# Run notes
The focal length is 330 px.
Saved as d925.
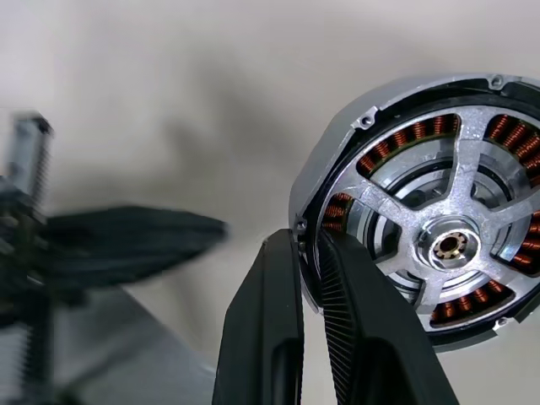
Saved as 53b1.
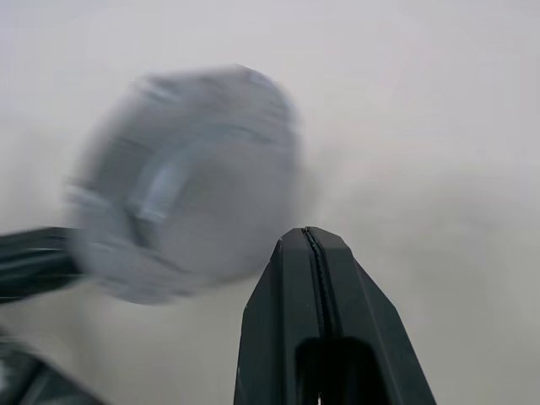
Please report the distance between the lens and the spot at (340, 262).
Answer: around 0.072 m
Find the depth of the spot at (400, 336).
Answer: around 0.060 m
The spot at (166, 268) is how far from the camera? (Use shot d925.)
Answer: around 0.136 m
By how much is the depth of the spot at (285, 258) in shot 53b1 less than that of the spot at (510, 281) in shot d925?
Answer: 0.021 m
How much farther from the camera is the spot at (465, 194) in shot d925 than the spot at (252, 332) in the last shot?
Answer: 0.021 m
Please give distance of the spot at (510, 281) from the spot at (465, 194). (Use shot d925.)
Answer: around 0.033 m
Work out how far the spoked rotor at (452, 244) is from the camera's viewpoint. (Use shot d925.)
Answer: around 0.090 m
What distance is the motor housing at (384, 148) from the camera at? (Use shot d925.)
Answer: around 0.086 m
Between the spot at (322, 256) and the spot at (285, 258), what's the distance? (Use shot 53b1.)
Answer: around 0.009 m
